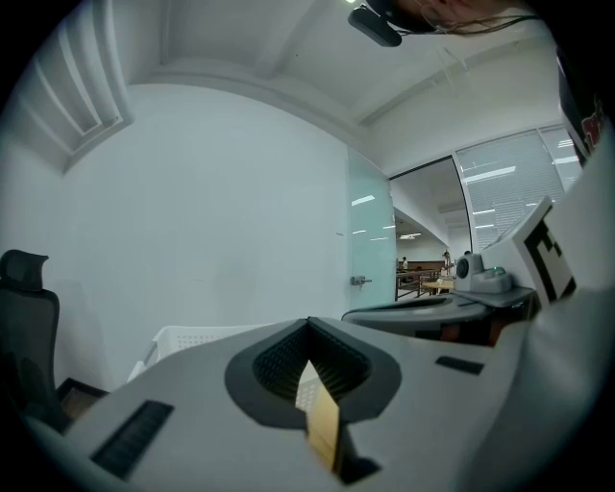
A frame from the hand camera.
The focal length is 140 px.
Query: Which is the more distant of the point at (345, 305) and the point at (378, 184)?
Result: point at (378, 184)
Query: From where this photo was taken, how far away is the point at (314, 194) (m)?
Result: 1.19
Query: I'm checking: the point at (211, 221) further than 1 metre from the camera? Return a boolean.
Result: False
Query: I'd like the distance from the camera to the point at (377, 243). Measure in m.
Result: 1.54
